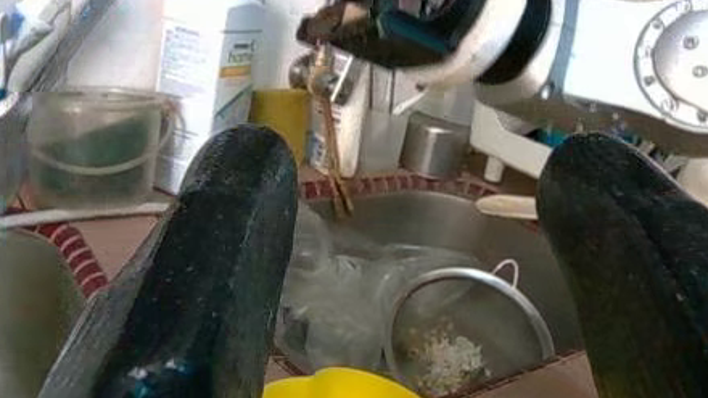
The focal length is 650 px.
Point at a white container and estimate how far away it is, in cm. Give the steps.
Location: (211, 16)
Edges: (158, 68), (251, 76)
Apparent span = √((251 − 158)² + (76 − 68)²) = 93 px
Actual span ≈ 8.5 cm
Depth = focal length × actual span / apparent span = 650 × 8.5 / 93 = 59.4 cm
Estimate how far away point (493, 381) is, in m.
0.42
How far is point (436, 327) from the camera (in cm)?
69.5
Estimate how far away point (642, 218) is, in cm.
7.5
